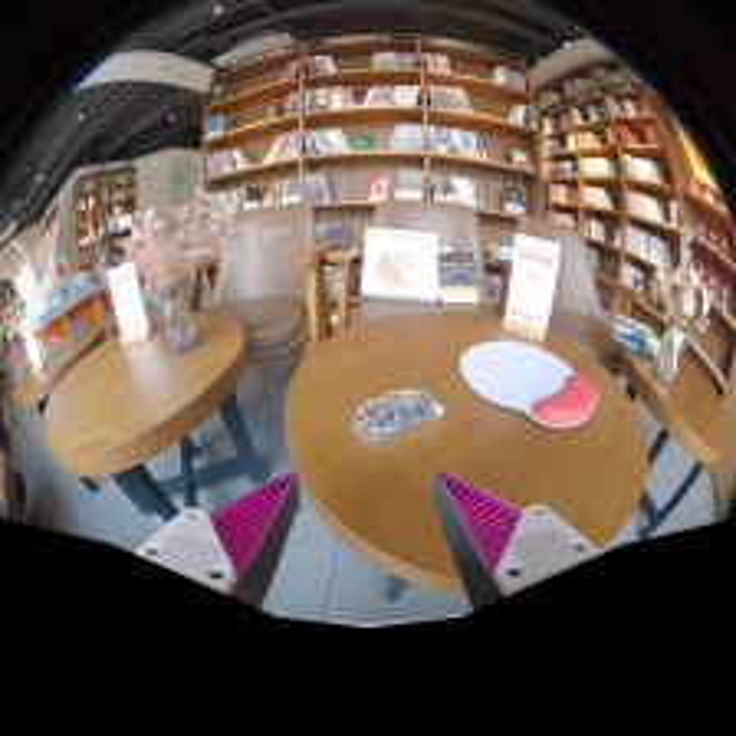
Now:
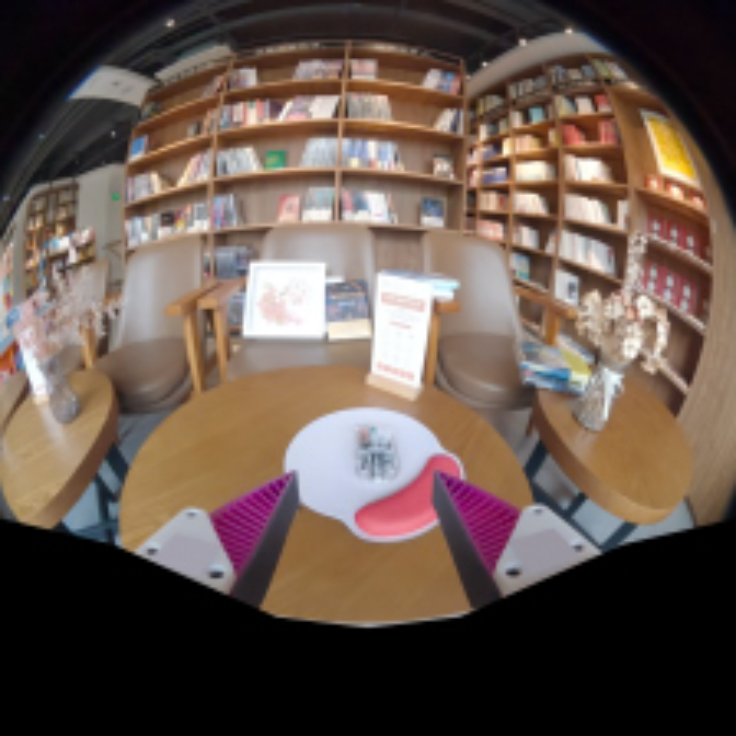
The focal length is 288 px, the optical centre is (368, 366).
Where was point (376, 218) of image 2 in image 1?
[464, 201]
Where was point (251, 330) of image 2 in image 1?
[369, 288]
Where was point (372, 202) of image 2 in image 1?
[460, 186]
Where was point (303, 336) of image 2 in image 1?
[418, 298]
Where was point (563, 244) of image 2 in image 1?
[628, 239]
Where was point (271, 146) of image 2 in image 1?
[356, 129]
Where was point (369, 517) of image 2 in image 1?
[543, 409]
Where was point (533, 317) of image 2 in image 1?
[605, 304]
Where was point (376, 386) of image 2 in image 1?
[510, 328]
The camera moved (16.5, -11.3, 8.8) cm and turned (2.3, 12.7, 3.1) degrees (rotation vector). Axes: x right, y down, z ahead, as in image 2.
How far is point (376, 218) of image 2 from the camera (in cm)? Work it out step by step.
Same point in image 1: (464, 201)
Lens distortion: too large to triangulate
Depth by eye ≈ 175.1 cm
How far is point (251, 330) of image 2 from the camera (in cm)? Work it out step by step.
Same point in image 1: (369, 288)
Lens distortion: too large to triangulate
Depth by eye ≈ 95.5 cm
